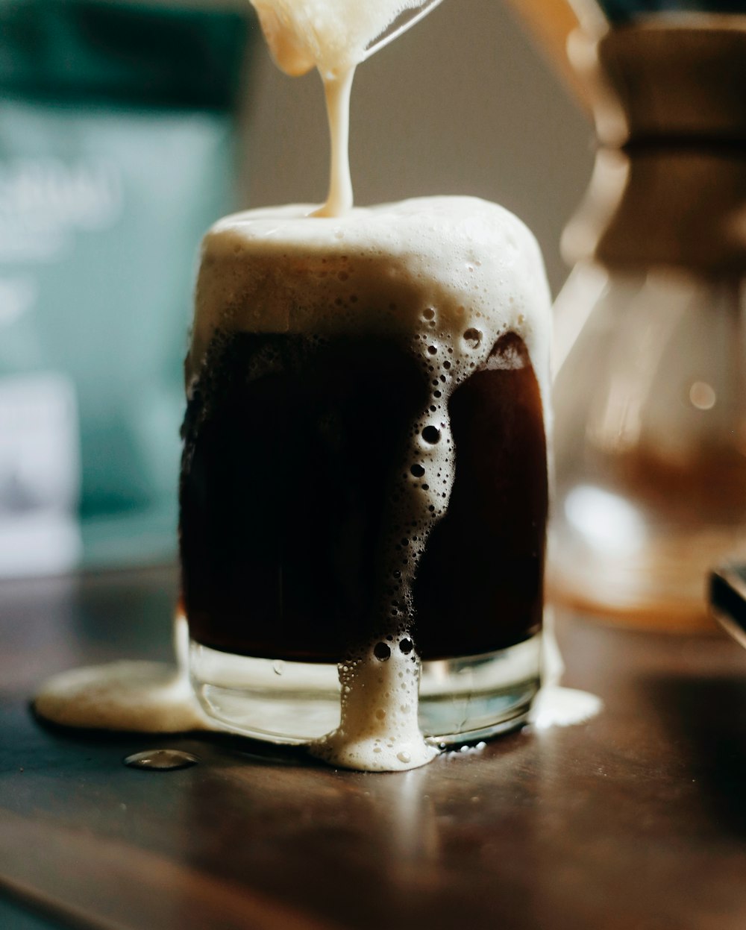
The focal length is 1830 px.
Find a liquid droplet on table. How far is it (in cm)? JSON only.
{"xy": [161, 760], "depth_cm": 37.9}
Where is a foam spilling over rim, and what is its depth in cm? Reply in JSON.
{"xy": [441, 332], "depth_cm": 37.7}
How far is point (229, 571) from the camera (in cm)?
38.4
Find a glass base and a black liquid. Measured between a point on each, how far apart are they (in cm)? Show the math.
Glass base: pixel (317, 695), depth ≈ 37.9 cm
Black liquid: pixel (336, 490), depth ≈ 37.2 cm
Gap across the image ≈ 4.3 cm
Depth gap = 37.9 - 37.2 = 0.7 cm
Total distance = √(gap across the image² + depth gap²) = √(4.3² + 0.7²) = 4.4 cm
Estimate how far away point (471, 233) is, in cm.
38.3
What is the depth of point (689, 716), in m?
0.414
